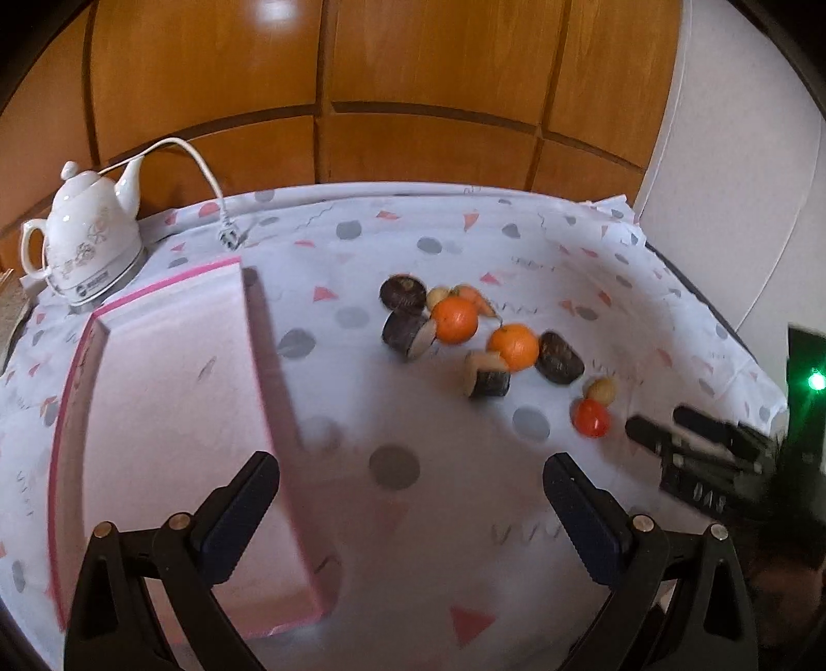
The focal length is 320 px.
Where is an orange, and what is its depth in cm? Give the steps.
Position in the image: (455, 320)
Edge pixels: (455, 293), (455, 345)
Size in the image = 345 - 293 = 52 px
True size: about 4.2 cm
Distance from the camera = focal length * true size / size in the image = 320 * 4.2 / 52 = 25.8 cm
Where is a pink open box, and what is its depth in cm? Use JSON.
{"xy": [171, 413], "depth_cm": 18.1}
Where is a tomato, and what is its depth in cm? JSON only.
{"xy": [591, 418], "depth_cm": 20.2}
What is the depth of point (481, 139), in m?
0.44
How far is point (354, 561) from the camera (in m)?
0.14
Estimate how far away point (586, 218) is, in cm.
47.5
